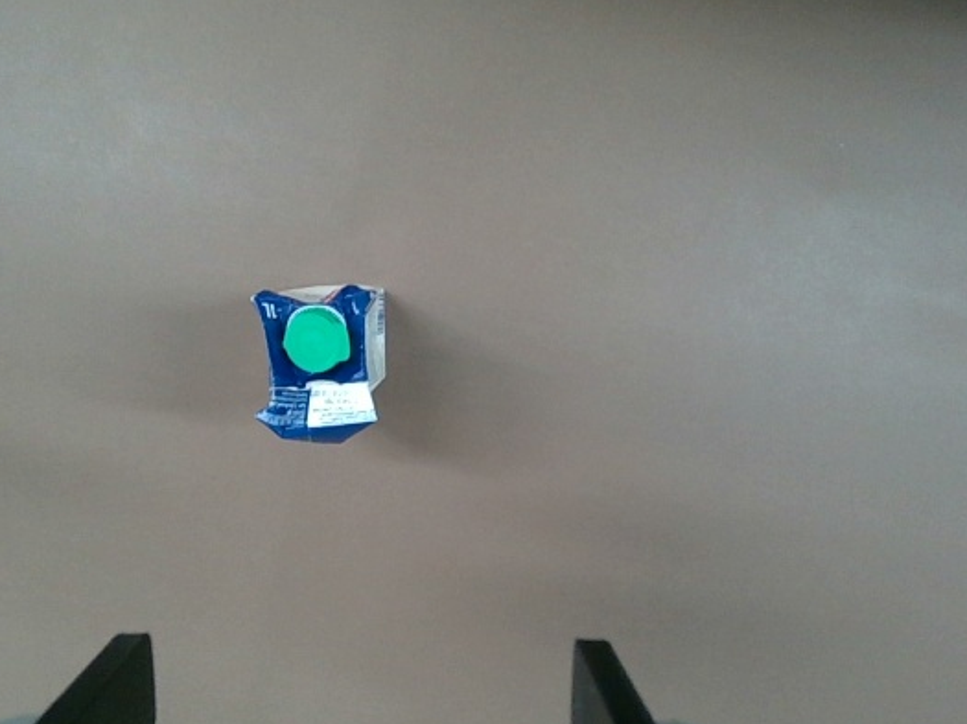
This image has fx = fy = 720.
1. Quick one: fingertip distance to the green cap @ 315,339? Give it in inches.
8.6 in
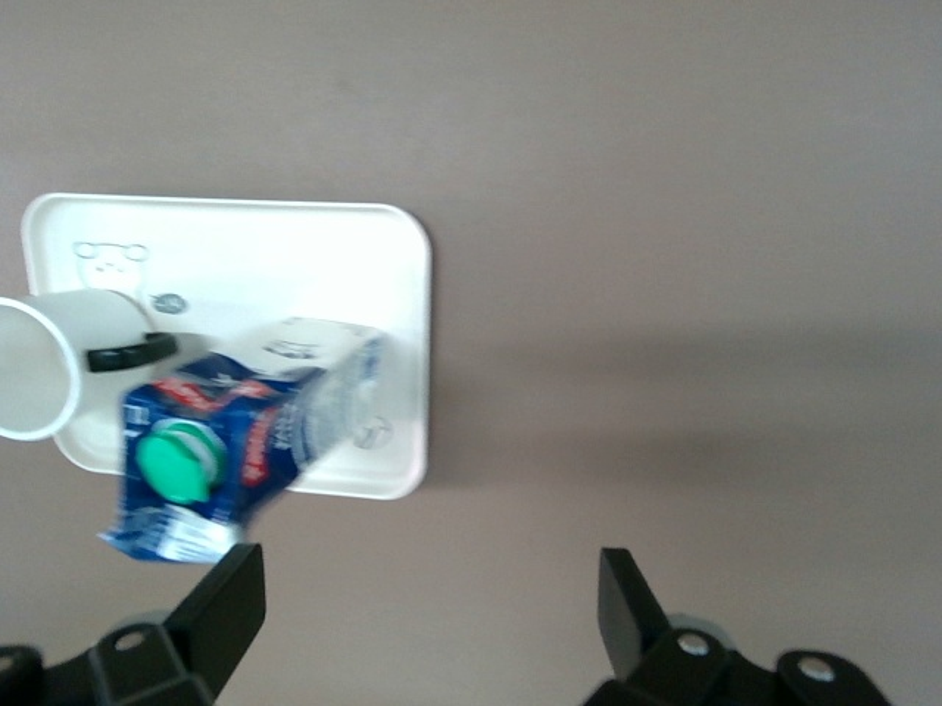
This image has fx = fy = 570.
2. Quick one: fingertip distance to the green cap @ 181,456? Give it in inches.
5.3 in
